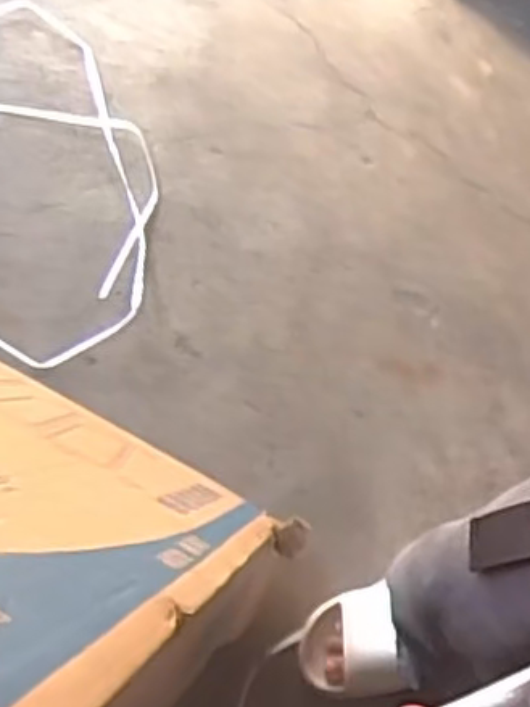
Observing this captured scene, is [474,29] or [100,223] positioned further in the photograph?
[474,29]

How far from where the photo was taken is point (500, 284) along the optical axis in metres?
1.52

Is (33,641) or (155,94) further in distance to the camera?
(155,94)

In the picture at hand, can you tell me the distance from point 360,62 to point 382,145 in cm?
17.5

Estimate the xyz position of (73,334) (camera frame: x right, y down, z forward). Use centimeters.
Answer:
(-26.6, -2.7, 137.7)

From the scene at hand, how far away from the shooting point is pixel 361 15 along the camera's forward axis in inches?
68.29

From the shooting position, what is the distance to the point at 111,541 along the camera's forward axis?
0.67 m

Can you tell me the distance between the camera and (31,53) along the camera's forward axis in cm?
163.1

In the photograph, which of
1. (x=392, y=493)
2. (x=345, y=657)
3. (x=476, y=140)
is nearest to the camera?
(x=345, y=657)

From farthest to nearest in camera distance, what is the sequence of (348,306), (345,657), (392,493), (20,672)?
(348,306) → (392,493) → (345,657) → (20,672)

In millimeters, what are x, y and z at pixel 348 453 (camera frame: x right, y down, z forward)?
(111, 133, 1346)

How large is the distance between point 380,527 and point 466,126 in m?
0.73

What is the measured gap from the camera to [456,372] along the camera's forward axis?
1435 millimetres

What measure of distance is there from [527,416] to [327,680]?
18.59 inches

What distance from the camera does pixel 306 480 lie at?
1317 millimetres

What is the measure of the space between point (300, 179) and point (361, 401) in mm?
387

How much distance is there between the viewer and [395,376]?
141.9 centimetres

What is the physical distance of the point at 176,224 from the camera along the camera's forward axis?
4.895ft

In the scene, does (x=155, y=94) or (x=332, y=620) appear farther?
(x=155, y=94)

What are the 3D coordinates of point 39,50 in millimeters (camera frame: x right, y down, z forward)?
(-376, -505, 1640)

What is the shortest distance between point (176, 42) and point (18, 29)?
267mm

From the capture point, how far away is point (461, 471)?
1.35 m

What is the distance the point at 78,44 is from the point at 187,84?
0.22 meters
